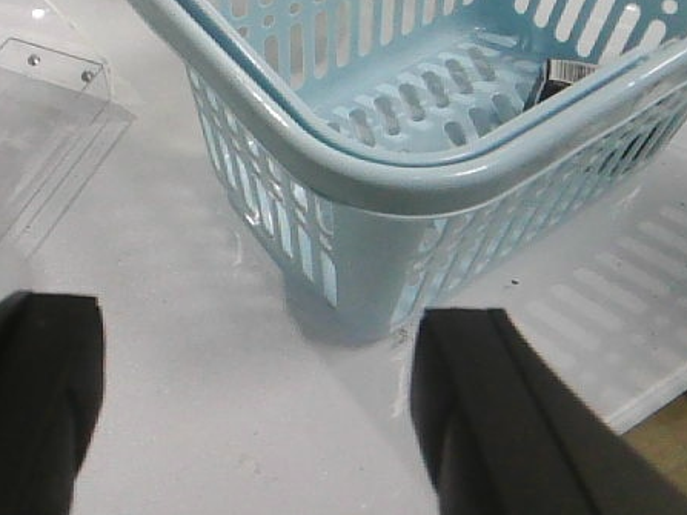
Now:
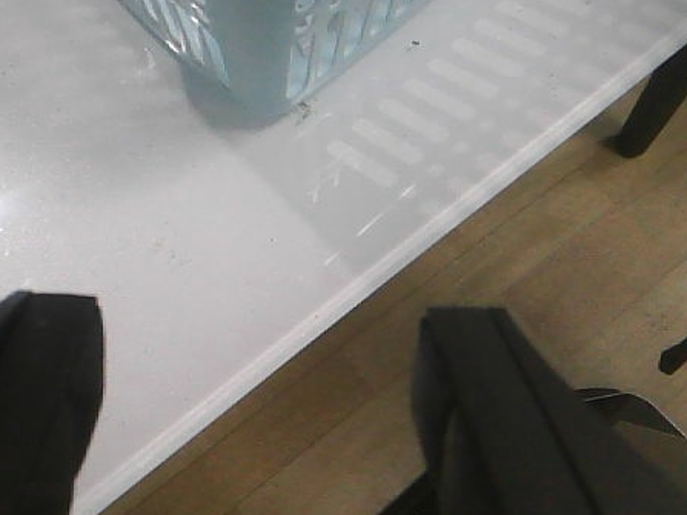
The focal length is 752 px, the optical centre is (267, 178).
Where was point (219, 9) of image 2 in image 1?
[345, 242]
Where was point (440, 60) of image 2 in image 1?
[539, 303]
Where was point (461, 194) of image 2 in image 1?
hidden
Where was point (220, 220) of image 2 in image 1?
[310, 439]
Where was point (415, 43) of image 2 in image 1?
[514, 283]
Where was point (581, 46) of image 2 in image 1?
[683, 309]
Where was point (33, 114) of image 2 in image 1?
[140, 304]
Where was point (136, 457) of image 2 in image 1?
out of view
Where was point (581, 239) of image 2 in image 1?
hidden
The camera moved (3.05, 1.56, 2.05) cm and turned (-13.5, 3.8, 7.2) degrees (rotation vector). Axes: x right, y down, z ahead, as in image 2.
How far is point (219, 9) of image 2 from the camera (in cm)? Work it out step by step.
Match in image 1: (345, 242)
Lens distortion: small
Without the rotation = (345, 242) rotated by (13.5, -3.8, -7.2) degrees = (291, 57)
Parallax in x = 291 − 219 = 72 px
Pixels from centre = 291 − 267 = 24 px
Depth = (focal length × move right − pixels from centre × move ahead) ÷ parallax = (752 × 3.05 − 24 × 2.05) ÷ 72 = (2293.6 − 49.2) ÷ 72 = 2244.4 ÷ 72 = 31.2 cm
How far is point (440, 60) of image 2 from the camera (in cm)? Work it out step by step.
Match in image 1: (539, 303)
Lens distortion: small
Without the rotation = (539, 303) rotated by (13.5, -3.8, -7.2) degrees = (484, 93)
Parallax in x = 484 − 440 = 44 px
Pixels from centre = 484 − 267 = 217 px
Depth = (focal length × move right − pixels from centre × move ahead) ÷ parallax = (752 × 3.05 − 217 × 2.05) ÷ 44 = (2293.6 − 444.85) ÷ 44 = 1848.75 ÷ 44 = 42.0 cm
